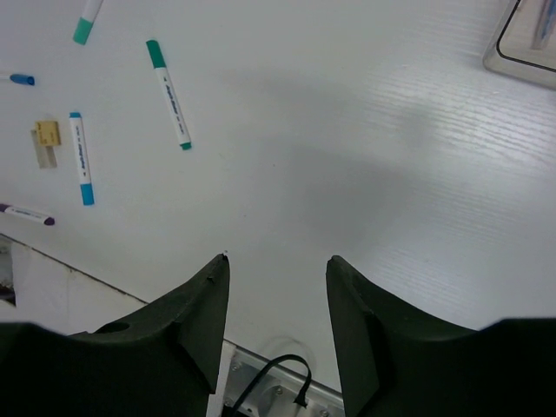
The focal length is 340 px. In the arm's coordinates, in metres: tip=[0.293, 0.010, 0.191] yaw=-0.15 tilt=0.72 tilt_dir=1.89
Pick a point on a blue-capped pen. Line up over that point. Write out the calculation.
Blue-capped pen: at (543, 35)
Going straight down, the gripper lands at: (356, 189)
Error right in the picture: about 0.138 m
Error up in the picture: about 0.127 m
Picture right, in the arm's axes = (cos(yaw), sin(yaw)) = (cos(-0.15), sin(-0.15)) = (0.989, -0.149)
Picture up, in the arm's axes = (-sin(yaw), cos(yaw)) = (0.149, 0.989)
Move = error right * picture right + error up * picture up = 0.138 * (0.989, -0.149) + 0.127 * (0.149, 0.989) = (0.155, 0.105) m
Goal = tip + move = (0.293, 0.010) + (0.155, 0.105) = (0.448, 0.115) m
Distance to move = sqrt(0.155^2 + 0.105^2) = 0.187 m
Lined up to begin with (within 0.02 m)? 0.187 >= 0.02, so no
